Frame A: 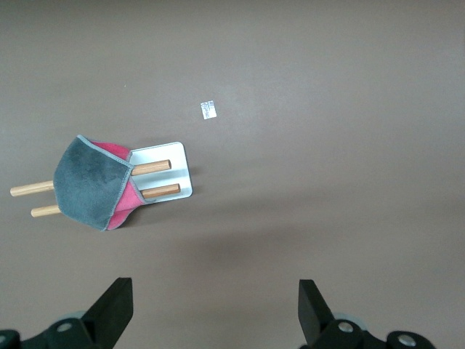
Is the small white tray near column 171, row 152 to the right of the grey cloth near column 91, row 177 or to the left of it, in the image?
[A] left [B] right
[B]
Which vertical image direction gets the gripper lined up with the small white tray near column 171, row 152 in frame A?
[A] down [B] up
[B]
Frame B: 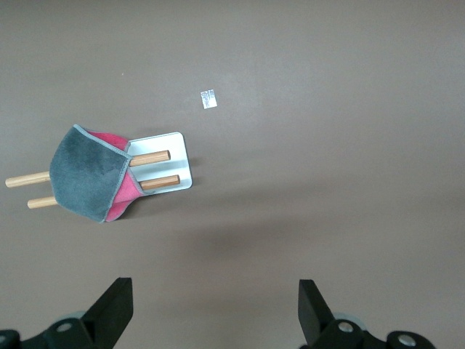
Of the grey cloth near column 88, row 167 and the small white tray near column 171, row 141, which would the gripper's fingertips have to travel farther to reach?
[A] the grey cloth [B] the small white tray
[B]
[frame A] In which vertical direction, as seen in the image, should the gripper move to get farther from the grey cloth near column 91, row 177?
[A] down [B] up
[A]
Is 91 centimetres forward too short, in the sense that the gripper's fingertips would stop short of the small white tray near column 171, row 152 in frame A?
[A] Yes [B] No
[B]
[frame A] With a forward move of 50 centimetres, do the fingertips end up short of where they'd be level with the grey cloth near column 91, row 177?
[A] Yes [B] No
[B]
